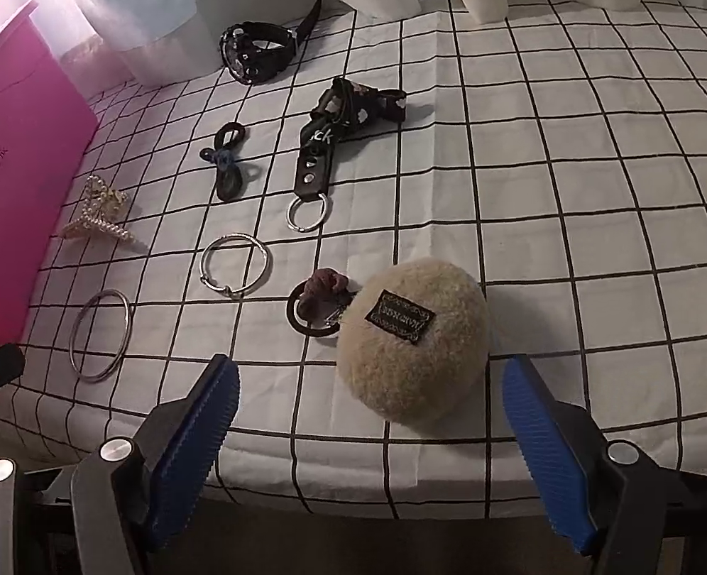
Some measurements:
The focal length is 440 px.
How far is the charm at column 318, row 299 located from the beige fluffy pompom at column 412, row 348? Answer: About 7.5 cm.
What depth does the camera see the charm at column 318, row 299 at? Answer: About 23.2 cm.
From where this photo was taken, how far away is the beige fluffy pompom at column 412, row 348? Answer: About 17.1 cm.
What's the distance between the surface at column 690, row 447 and the surface at column 431, row 488? Answer: About 12.6 cm.
Find the distance between the surface at column 265, row 76 and the camera. Answer: About 35.3 cm.
Does the surface at column 430, row 35 appear deeper in the image than the surface at column 431, row 488? True or false? Answer: True.
